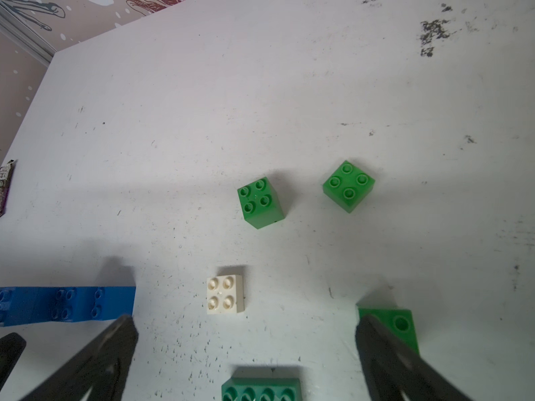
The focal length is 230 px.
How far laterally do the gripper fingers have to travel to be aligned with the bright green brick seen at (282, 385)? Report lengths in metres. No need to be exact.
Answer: 0.03 m right or so.
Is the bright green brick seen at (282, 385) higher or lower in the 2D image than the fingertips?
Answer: In the 2D image, the bright green brick seen at (282, 385) appears lower than the fingertips.
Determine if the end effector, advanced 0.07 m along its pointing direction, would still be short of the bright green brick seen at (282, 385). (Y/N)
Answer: N
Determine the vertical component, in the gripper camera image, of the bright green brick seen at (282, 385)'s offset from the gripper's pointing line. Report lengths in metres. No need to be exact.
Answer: Shift 0.11 m down to line up.
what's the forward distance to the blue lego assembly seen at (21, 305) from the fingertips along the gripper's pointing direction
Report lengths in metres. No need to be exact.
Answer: That'd be 0.08 m.
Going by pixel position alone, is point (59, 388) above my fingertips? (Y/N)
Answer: N.
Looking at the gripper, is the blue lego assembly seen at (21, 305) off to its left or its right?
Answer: I'd say left.
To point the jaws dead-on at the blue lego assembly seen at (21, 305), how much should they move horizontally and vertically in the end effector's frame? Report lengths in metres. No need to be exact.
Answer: Shift 0.21 m left and 0.09 m down.
